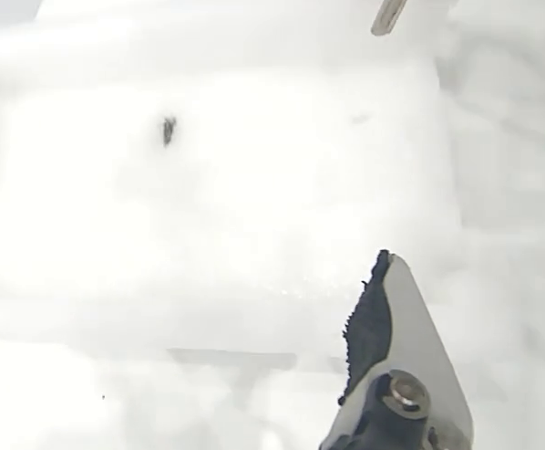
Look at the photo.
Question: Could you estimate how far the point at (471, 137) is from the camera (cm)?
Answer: roughly 24.5 cm

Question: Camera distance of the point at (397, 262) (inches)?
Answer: roughly 5.0 in

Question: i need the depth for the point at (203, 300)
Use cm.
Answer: roughly 20.1 cm

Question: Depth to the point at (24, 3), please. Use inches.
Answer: roughly 39.1 in

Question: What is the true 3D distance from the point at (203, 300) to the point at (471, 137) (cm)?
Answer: roughly 15.2 cm

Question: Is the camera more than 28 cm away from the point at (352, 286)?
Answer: nope

